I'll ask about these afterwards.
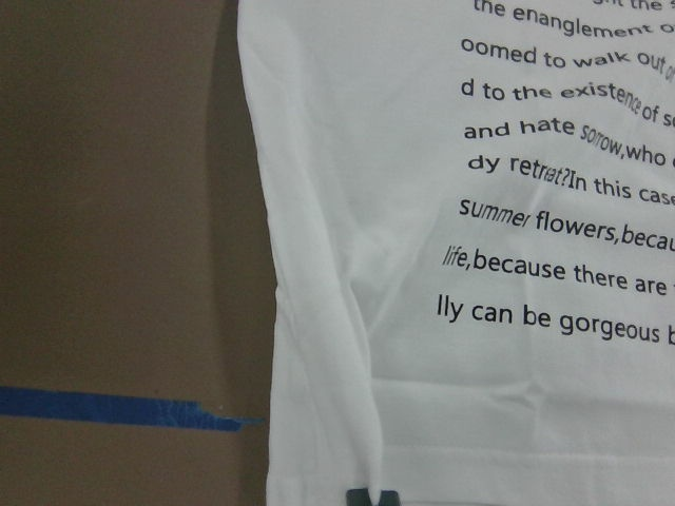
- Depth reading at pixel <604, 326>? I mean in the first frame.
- approx. 0.221 meters
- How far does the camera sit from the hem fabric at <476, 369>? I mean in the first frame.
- approx. 0.207 meters
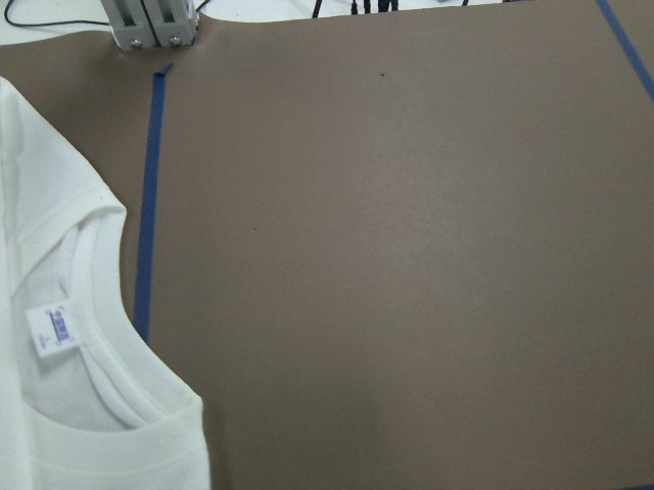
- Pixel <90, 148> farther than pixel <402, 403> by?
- approx. 0.094 meters
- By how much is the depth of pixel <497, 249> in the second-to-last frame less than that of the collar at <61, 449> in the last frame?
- 0.041 meters
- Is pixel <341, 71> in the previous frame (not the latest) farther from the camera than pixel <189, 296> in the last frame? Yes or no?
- no
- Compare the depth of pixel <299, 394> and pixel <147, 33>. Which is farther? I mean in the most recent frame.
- pixel <147, 33>
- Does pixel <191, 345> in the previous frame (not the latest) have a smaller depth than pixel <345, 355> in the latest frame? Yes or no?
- yes
